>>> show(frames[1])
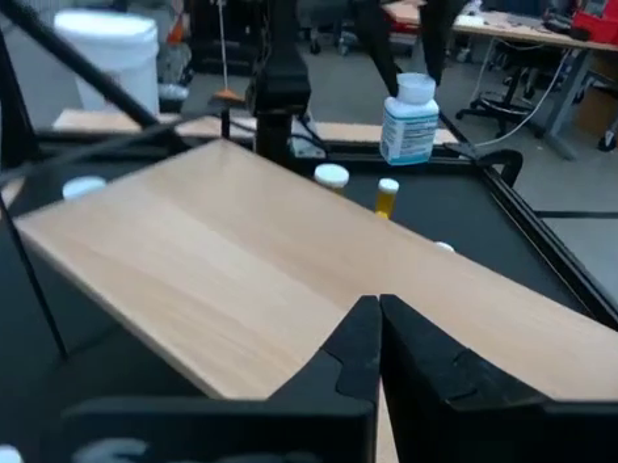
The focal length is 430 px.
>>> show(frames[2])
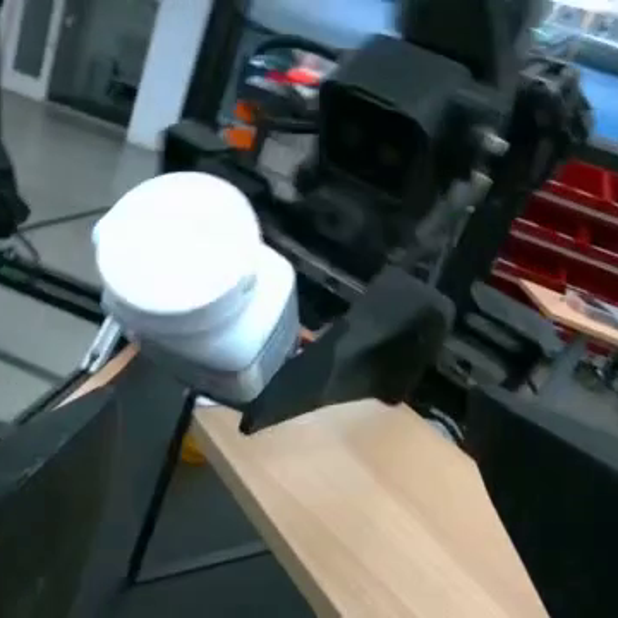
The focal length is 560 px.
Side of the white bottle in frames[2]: left.
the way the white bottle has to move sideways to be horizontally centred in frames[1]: left.
